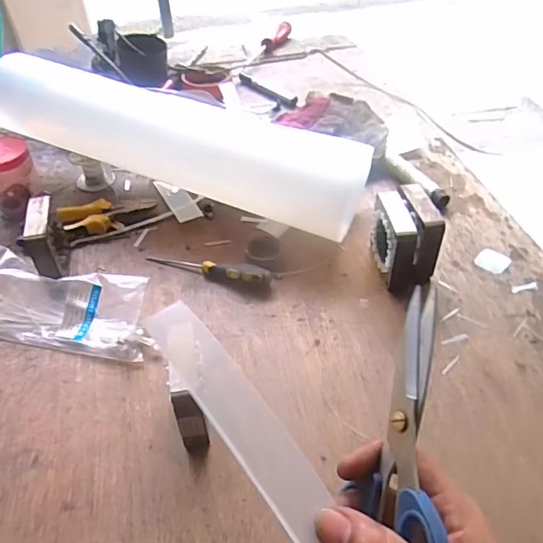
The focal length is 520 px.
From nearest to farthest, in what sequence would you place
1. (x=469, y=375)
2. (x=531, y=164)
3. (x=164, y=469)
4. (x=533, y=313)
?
(x=164, y=469), (x=469, y=375), (x=533, y=313), (x=531, y=164)

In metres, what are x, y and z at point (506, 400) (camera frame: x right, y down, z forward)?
(0.199, 0.109, 0.441)

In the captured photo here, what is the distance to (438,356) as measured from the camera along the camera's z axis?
0.475 metres

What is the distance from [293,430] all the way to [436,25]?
2614mm

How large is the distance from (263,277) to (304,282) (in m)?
0.048

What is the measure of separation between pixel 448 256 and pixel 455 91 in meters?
2.316

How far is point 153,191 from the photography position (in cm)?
67.4

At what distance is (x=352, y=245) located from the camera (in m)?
0.588

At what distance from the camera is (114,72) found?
879 mm

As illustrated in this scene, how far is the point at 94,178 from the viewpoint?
68.5 cm

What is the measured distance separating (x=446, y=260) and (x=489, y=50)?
2.284 meters

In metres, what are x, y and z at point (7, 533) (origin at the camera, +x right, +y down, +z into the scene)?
(-0.191, 0.190, 0.377)

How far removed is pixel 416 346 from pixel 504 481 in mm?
193

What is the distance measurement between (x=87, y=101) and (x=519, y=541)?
26.26 inches

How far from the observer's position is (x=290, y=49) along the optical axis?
1020 mm

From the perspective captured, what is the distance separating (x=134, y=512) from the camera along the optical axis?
38.6 centimetres

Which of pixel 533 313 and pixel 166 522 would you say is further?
pixel 533 313

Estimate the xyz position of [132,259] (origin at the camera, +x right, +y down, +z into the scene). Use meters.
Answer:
(-0.155, -0.014, 0.582)

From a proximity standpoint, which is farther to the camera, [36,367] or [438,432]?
[36,367]

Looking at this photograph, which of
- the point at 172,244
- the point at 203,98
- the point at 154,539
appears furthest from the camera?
the point at 203,98

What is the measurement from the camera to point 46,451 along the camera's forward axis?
423mm

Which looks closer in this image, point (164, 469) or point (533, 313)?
point (164, 469)

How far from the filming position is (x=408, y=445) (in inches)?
10.50
